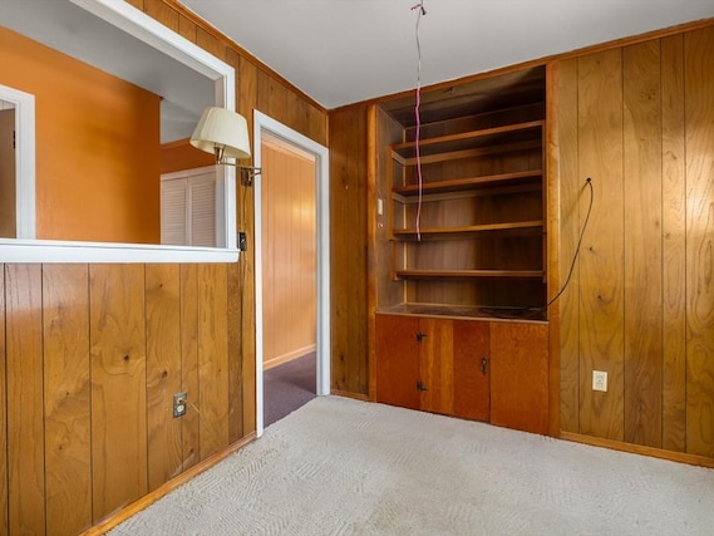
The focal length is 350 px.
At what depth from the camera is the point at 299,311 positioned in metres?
4.22

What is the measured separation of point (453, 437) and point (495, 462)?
0.31m

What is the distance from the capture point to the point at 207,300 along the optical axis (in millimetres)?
1853

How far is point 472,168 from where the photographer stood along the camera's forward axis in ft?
9.14

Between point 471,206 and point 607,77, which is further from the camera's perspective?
point 471,206

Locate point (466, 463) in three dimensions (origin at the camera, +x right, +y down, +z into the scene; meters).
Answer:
(0.58, 1.03, 1.83)

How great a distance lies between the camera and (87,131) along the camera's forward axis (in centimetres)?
238

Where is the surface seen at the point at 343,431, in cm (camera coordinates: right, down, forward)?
(-9, 104, 221)

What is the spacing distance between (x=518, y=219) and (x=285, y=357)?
2.77 metres

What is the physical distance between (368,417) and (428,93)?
2321 millimetres

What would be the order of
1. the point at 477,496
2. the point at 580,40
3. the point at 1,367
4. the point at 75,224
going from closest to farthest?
the point at 1,367
the point at 477,496
the point at 580,40
the point at 75,224

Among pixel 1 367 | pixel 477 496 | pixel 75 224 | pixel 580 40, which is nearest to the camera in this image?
pixel 1 367

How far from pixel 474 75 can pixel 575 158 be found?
2.76 ft

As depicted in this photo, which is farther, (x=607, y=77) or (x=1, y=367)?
(x=607, y=77)

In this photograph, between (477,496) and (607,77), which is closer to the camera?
(477,496)

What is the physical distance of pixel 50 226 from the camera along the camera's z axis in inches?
86.2

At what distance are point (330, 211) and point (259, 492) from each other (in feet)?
6.47

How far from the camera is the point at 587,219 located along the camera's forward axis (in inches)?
80.9

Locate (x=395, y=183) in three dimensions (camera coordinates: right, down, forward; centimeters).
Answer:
(33, -72, 297)

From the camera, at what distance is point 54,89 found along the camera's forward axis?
2215 millimetres

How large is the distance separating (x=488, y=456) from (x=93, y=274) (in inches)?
82.7

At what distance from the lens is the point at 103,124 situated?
8.12ft

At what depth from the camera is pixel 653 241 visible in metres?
1.91
